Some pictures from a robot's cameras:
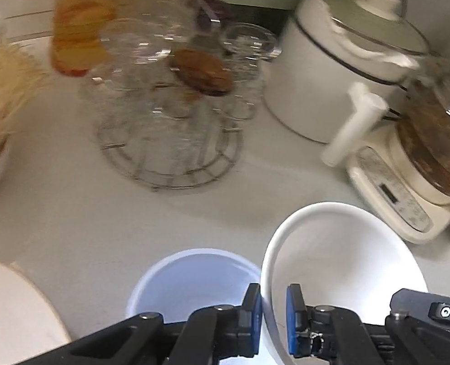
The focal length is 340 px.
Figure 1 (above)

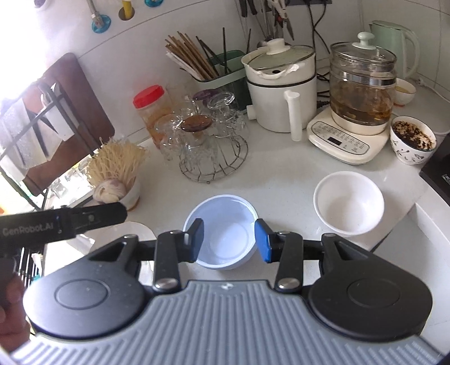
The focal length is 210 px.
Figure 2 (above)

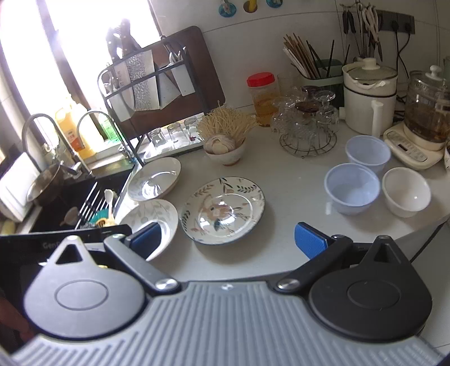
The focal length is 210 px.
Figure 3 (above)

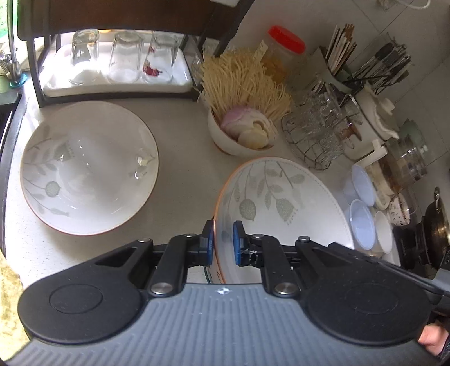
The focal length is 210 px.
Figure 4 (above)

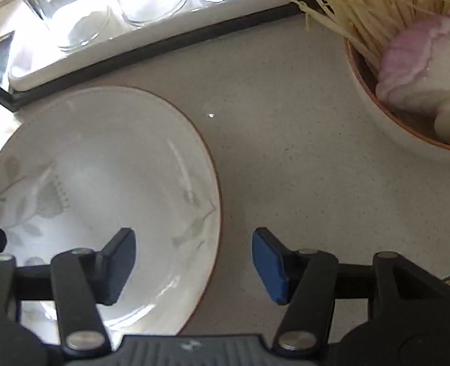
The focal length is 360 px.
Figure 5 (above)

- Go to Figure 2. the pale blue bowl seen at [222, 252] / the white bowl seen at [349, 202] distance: 23.9 cm
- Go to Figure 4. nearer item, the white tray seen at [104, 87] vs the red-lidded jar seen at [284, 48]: The white tray
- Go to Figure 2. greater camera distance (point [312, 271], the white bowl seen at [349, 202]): The white bowl seen at [349, 202]
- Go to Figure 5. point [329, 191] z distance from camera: 20.7 cm
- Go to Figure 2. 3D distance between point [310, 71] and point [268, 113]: 14.3 cm
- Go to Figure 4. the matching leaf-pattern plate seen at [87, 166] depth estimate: 23.2 cm
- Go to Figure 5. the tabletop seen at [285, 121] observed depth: 22.5 cm
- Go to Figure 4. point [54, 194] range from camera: 19.2 cm
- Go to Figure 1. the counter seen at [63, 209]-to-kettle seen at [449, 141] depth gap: 5.2 cm
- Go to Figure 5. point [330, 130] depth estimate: 21.7 cm
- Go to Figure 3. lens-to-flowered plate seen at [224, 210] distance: 45.6 cm
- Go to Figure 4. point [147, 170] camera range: 24.7 cm
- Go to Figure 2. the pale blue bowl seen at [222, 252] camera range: 32.9 cm
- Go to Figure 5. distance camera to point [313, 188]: 20.9 cm
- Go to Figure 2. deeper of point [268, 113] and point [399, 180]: Point [268, 113]
